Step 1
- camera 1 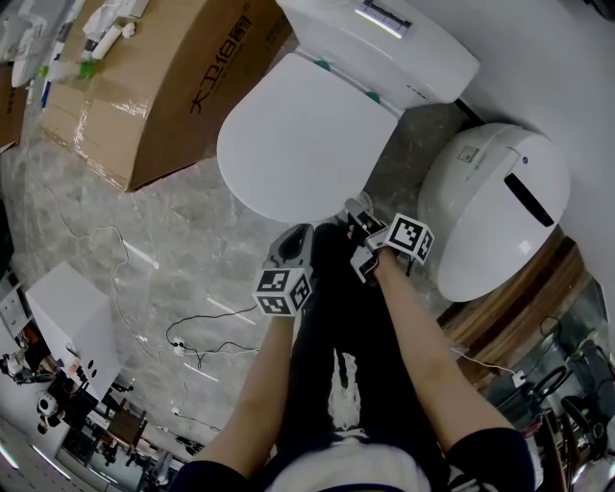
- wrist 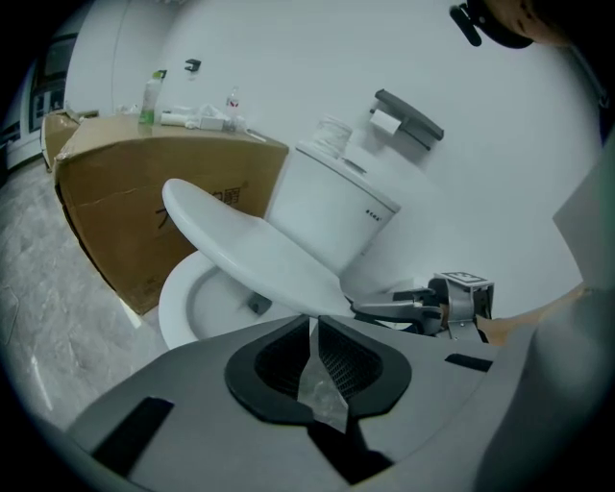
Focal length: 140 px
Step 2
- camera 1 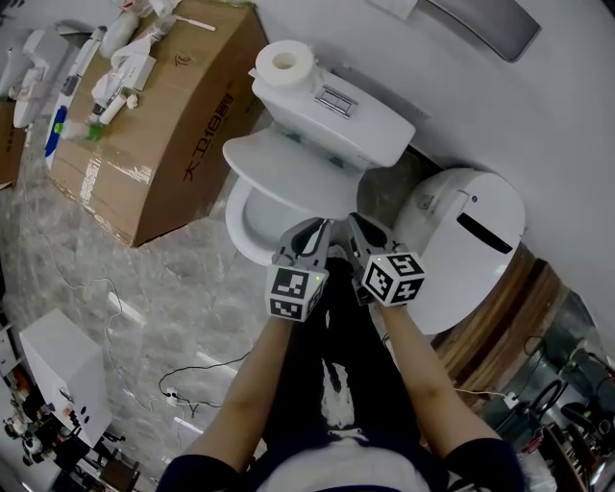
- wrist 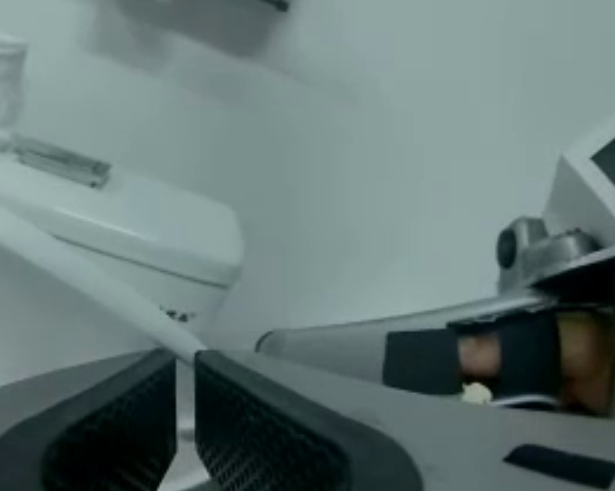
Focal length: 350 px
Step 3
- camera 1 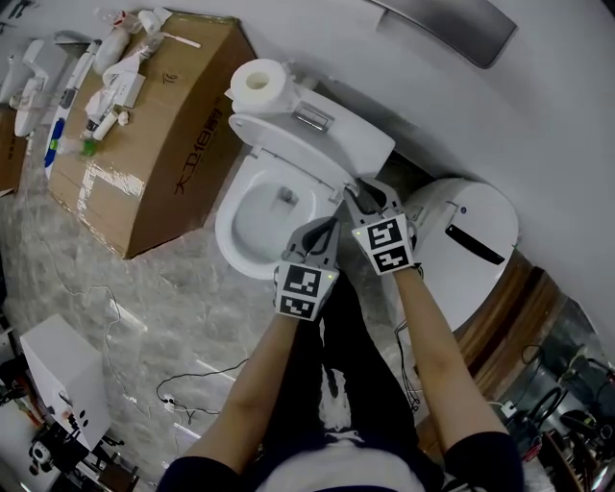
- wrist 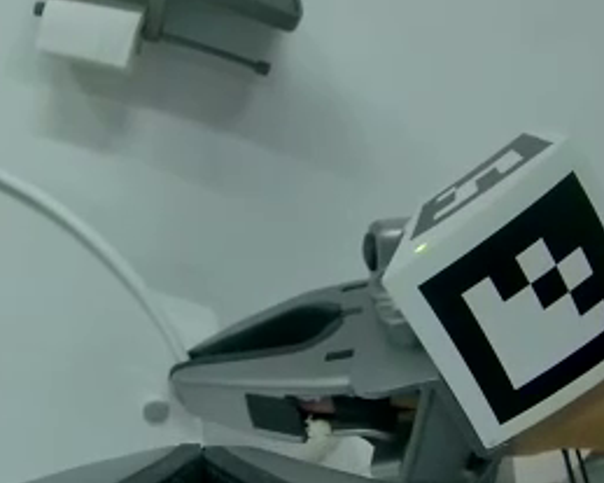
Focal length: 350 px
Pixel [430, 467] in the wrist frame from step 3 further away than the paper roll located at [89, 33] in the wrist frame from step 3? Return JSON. {"value": false}
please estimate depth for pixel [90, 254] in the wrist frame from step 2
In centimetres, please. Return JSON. {"value_cm": 23.5}
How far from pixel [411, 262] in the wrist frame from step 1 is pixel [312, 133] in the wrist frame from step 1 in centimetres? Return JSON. {"value_cm": 79.4}
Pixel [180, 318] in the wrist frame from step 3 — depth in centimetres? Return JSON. {"value_cm": 26.5}
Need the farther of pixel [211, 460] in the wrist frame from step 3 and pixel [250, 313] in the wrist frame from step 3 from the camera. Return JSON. {"value": "pixel [250, 313] in the wrist frame from step 3"}
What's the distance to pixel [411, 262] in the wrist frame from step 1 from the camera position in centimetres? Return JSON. {"value_cm": 64.8}
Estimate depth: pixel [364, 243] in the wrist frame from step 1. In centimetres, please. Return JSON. {"value_cm": 42.1}
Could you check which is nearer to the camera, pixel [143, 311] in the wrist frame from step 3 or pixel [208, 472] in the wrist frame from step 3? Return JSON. {"value": "pixel [208, 472] in the wrist frame from step 3"}
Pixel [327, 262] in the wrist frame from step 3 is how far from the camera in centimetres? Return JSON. {"value_cm": 52.8}
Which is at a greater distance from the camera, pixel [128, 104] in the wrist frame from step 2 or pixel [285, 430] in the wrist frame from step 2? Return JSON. {"value": "pixel [128, 104] in the wrist frame from step 2"}
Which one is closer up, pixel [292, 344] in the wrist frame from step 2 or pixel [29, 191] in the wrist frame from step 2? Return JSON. {"value": "pixel [292, 344] in the wrist frame from step 2"}
